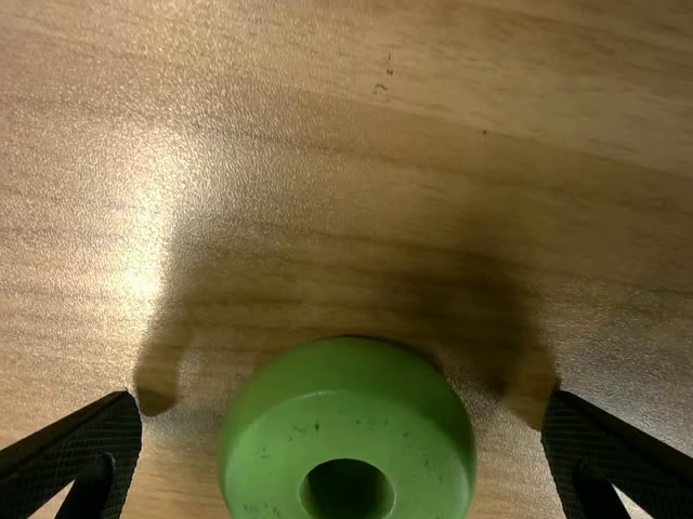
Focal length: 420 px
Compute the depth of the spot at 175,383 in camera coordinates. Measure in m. It's about 0.096 m away.
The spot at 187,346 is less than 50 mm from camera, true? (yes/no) no
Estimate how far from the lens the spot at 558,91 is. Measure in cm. That's 7.2 cm.
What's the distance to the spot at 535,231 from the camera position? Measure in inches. 3.2 in or so.
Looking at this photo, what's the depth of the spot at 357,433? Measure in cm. 7.4 cm.
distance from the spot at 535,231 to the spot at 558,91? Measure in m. approx 0.025 m
